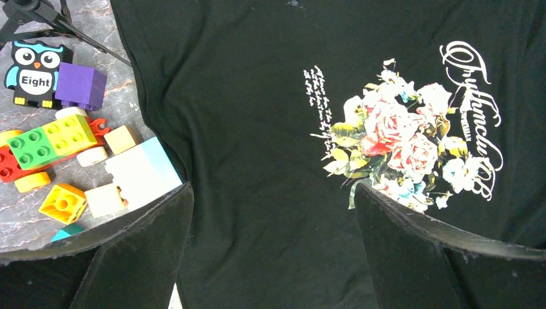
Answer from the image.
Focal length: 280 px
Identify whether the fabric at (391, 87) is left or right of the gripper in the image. Right.
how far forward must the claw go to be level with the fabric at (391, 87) ~231 millimetres.
